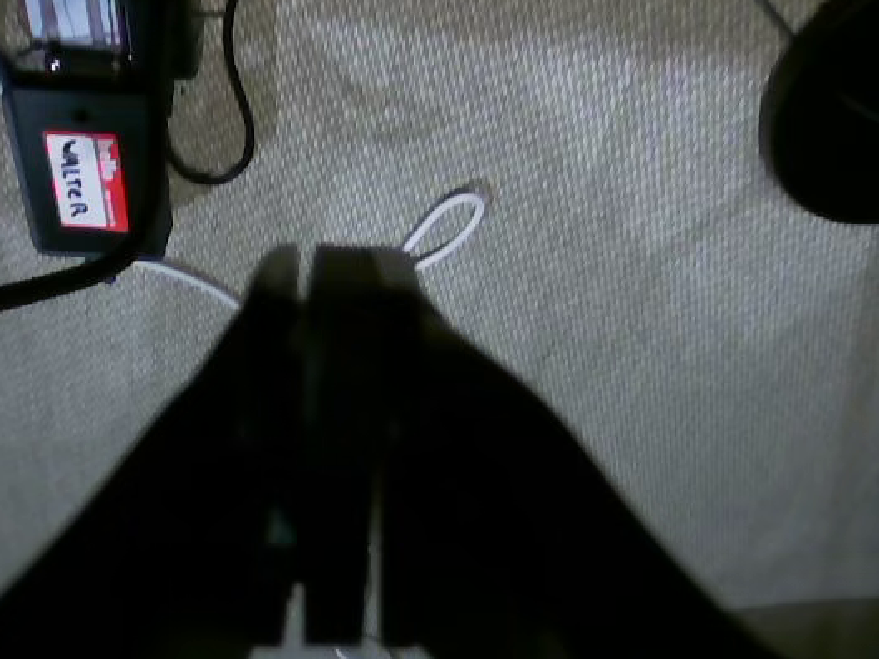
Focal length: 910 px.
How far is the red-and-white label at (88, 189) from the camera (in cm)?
52.9
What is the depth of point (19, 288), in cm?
60.3
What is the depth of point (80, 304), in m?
0.61
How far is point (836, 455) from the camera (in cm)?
73.0
